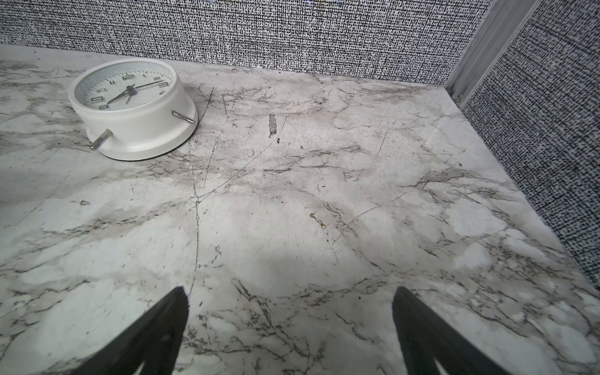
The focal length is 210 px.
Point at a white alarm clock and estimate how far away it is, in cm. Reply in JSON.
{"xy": [144, 116], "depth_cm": 20.3}
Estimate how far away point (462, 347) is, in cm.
6.1
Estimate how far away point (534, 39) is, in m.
0.296
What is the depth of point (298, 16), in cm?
35.5
